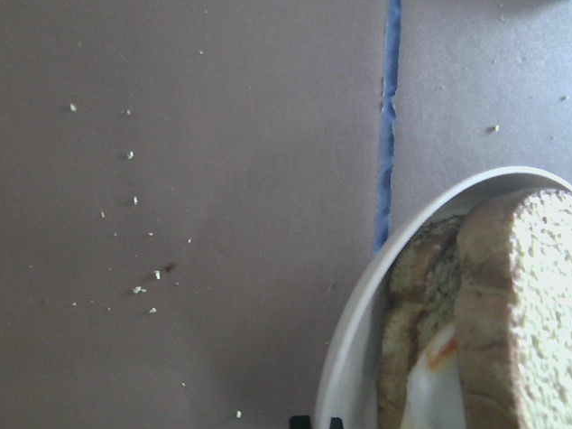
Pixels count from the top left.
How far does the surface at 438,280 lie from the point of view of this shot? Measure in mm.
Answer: The surface at 438,280 sits about 155 millimetres away.
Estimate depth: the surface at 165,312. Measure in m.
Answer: 0.184 metres.
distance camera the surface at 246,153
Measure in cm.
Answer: I'd say 19.7 centimetres.
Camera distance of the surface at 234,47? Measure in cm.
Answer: That's 19.4 centimetres.
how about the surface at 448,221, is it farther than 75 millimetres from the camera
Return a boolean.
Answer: True
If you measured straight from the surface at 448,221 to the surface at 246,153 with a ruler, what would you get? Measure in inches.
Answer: roughly 3.7 inches
